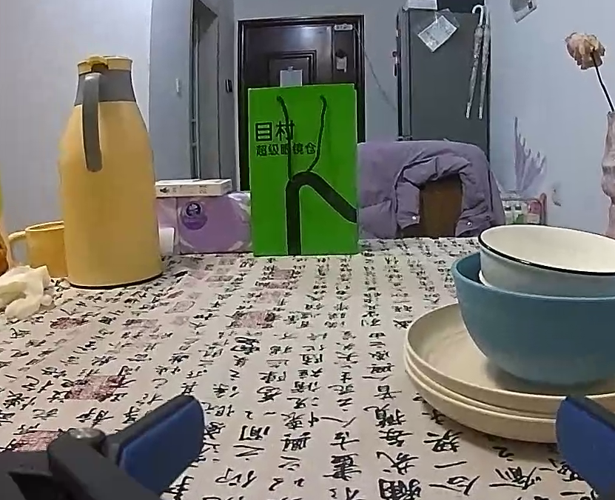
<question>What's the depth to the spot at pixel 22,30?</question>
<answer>Relative to the camera, the spot at pixel 22,30 sits at a depth of 302 cm.</answer>
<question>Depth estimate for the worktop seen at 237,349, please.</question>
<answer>The z-distance from the camera to the worktop seen at 237,349 is 50 cm.</answer>
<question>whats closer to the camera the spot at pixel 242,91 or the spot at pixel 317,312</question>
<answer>Of the spot at pixel 242,91 and the spot at pixel 317,312, the camera is closer to the spot at pixel 317,312.</answer>
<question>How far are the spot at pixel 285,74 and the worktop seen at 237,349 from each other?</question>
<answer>The distance separating the spot at pixel 285,74 and the worktop seen at 237,349 is roughly 508 cm.</answer>
